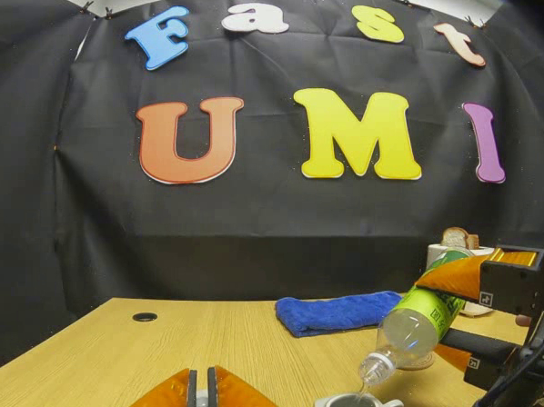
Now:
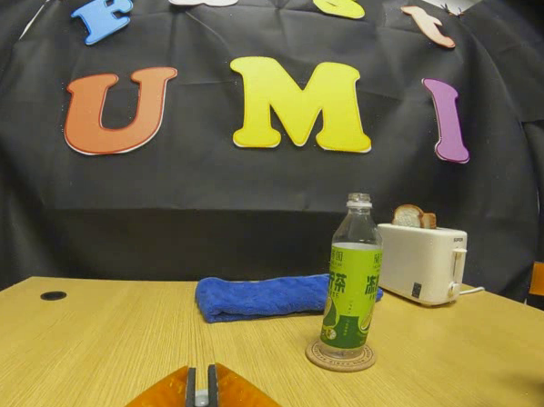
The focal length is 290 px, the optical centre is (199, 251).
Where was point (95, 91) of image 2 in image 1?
[165, 119]
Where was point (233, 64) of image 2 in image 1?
[296, 95]
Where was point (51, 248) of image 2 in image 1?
[130, 272]
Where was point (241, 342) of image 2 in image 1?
[330, 354]
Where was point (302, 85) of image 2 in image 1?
[359, 117]
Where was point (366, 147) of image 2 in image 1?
[417, 174]
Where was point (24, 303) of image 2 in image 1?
[118, 325]
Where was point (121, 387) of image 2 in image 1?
hidden
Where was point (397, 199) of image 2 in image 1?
[445, 221]
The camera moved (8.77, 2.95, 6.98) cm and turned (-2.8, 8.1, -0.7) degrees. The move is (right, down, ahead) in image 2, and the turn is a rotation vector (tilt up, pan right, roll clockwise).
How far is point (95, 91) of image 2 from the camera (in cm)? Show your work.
In image 1: (165, 119)
Lens distortion: too large to triangulate
Estimated depth ≈ 64.5 cm
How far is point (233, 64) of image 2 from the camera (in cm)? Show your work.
In image 1: (296, 95)
Lens distortion: too large to triangulate
Estimated depth ≈ 59.0 cm
